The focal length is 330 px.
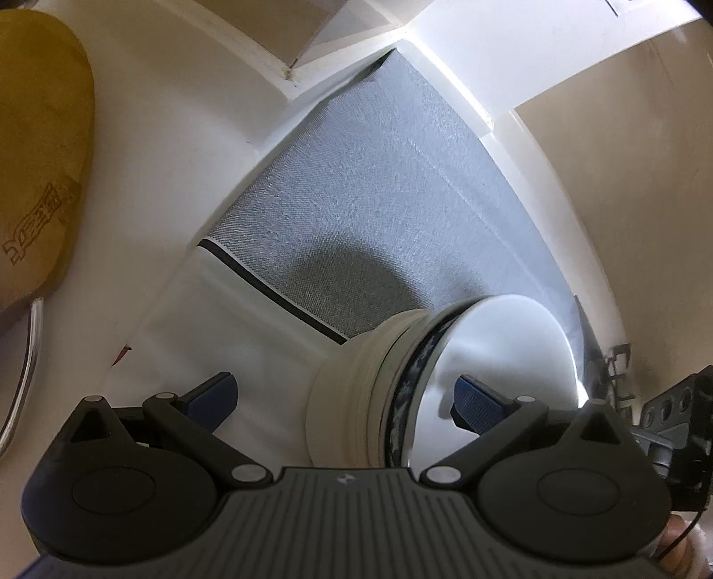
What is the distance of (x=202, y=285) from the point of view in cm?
15.0

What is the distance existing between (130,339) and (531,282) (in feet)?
1.397

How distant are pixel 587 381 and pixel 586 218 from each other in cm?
29.8

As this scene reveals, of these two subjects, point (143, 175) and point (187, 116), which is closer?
point (143, 175)

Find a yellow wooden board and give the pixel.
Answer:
(45, 156)

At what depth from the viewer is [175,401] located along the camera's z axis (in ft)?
0.313

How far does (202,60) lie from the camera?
0.143m

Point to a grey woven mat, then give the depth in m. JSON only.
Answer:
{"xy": [379, 178], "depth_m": 0.246}

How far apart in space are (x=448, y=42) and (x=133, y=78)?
302mm

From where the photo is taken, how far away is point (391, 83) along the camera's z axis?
265mm

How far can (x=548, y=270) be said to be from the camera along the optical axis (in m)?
0.428

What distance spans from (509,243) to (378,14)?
0.292 meters

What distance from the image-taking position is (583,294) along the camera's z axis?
56.2cm

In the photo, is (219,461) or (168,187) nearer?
(219,461)

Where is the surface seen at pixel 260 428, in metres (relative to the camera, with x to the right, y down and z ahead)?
(-0.044, 0.065, 0.150)

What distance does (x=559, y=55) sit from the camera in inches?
8.62

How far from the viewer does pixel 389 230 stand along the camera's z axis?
0.241 meters

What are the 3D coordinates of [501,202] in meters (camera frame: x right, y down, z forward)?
(0.190, -0.116, 0.370)

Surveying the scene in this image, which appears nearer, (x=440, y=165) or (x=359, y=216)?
(x=359, y=216)
